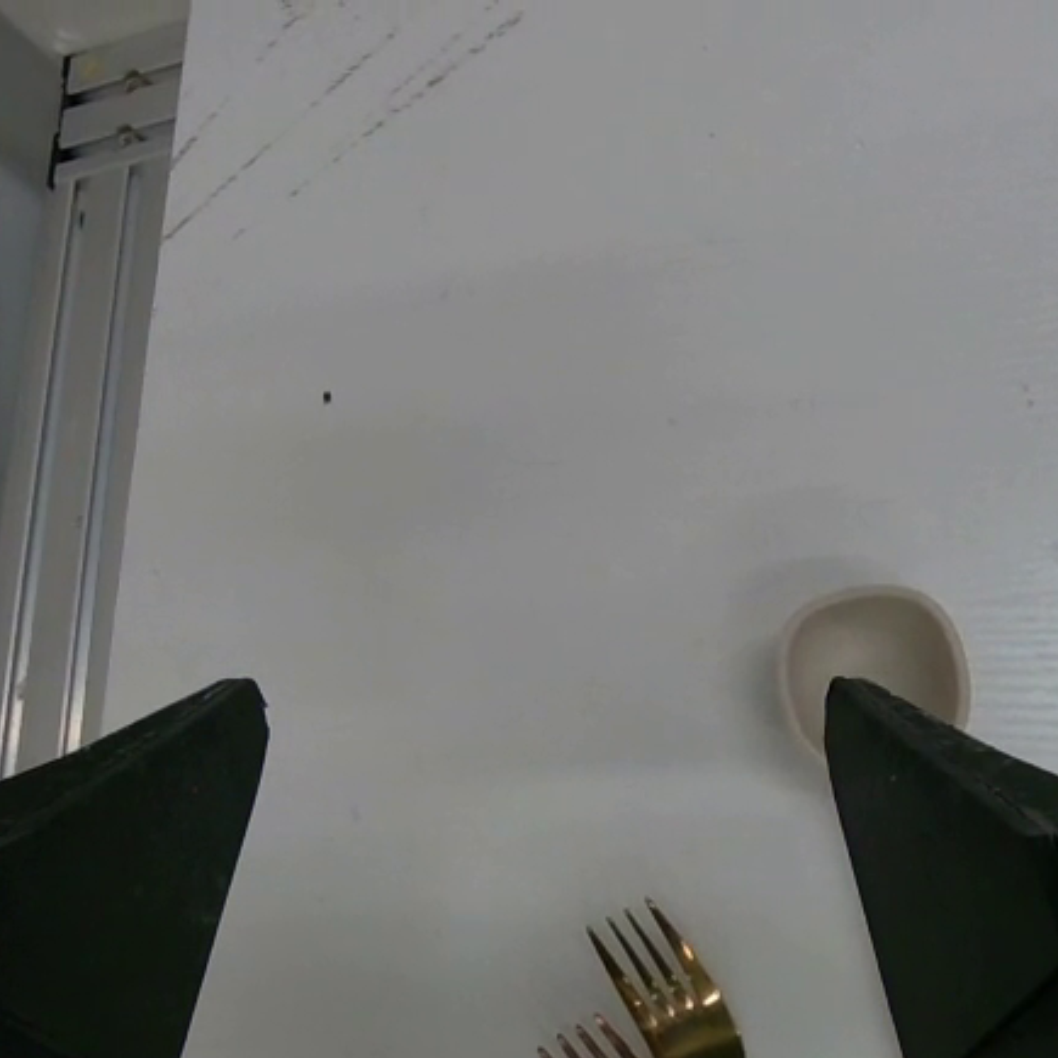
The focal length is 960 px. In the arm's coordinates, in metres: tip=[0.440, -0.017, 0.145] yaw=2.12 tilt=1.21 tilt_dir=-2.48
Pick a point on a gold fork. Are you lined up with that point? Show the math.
Gold fork: pixel (682, 1015)
Going straight down, the gripper lands at: (685, 784)
Gap right in the picture ~ -0.004 m
Gap up in the picture ~ -0.060 m
Picture right, in the arm's axes = (cos(yaw), sin(yaw)) = (cos(2.12), sin(2.12)) = (-0.522, 0.853)
Picture up, in the arm's axes = (-sin(yaw), cos(yaw)) = (-0.853, -0.522)
Move = gap right * picture right + gap up * picture up = -0.004 * (-0.522, 0.853) + (-0.060) * (-0.853, -0.522) = (0.053, 0.028) m
Goal = tip + move = (0.440, -0.017) + (0.053, 0.028) = (0.493, 0.011) m
Length of the move = sqrt(0.053**2 + 0.028**2) = 0.060 m
Lined up (within 0.02 m)? 0.060 >= 0.02, so no
